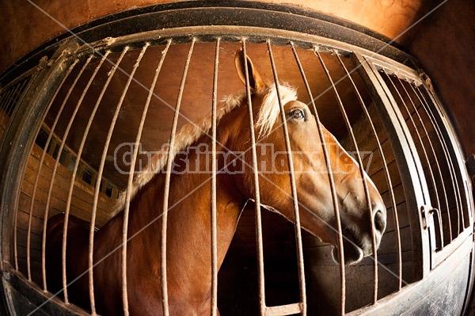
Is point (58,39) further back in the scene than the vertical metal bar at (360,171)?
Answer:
Yes
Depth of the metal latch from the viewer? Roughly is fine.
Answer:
~1.1 meters
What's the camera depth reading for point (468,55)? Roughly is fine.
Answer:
~1.4 meters
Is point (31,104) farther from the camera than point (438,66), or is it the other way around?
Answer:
Point (438,66)
